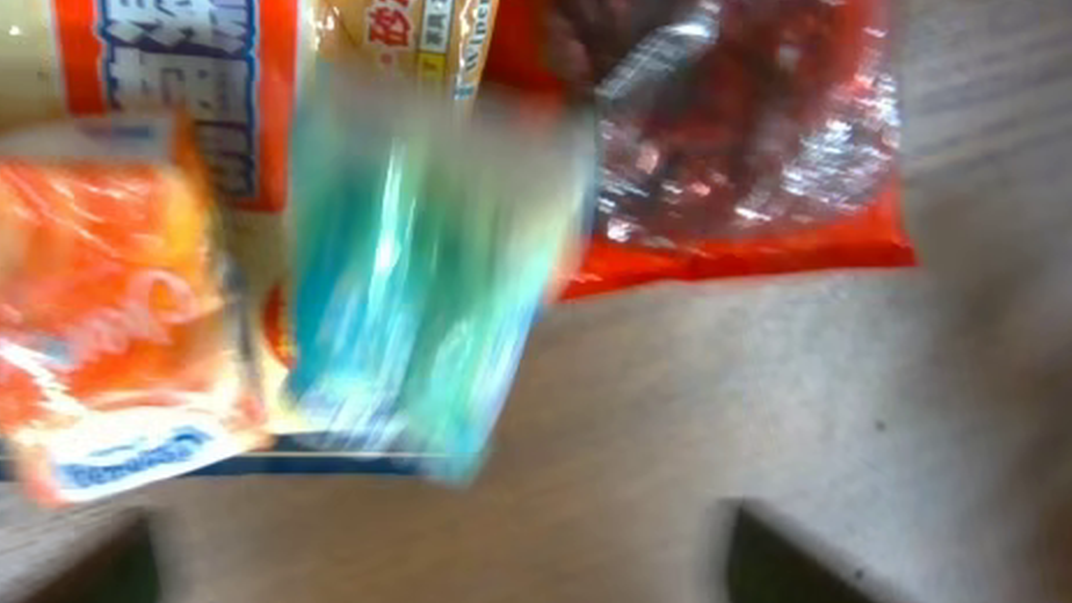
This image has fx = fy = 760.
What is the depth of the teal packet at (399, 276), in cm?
14.4
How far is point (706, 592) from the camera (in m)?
0.282
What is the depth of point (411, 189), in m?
0.138
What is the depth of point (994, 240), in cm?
23.3
